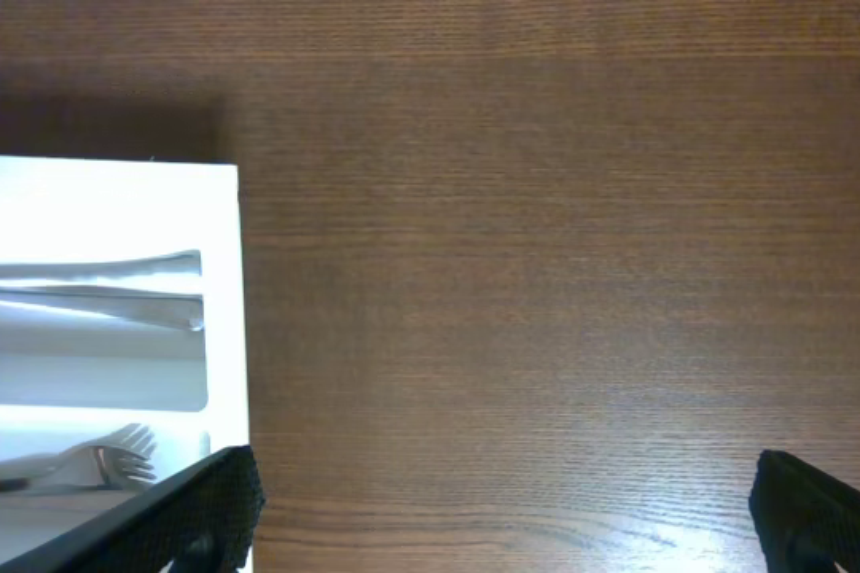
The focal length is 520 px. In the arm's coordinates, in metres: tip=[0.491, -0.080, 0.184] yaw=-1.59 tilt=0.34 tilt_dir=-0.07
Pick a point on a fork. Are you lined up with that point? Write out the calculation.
Fork: pixel (102, 463)
Spot straight below the gripper: (495, 315)
Gap right in the image ≈ -0.220 m
Gap up in the image ≈ -0.086 m
Image right, in the arm's axes = (cos(yaw), sin(yaw)) = (cos(-1.59), sin(-1.59)) = (-0.019, -1.000)
Image up, in the arm's axes = (-sin(yaw), cos(yaw)) = (1.000, -0.019)
Move = gap right * image right + gap up * image up = -0.220 * (-0.019, -1.000) + (-0.086) * (1.000, -0.019) = (-0.082, 0.222) m
Target = tip + move = (0.491, -0.080) + (-0.082, 0.222) = (0.409, 0.142) m
Distance to move = sqrt((-0.082)^2 + 0.222^2) = 0.237 m
Lined up (within 0.02 m)? 0.237 >= 0.02, so no
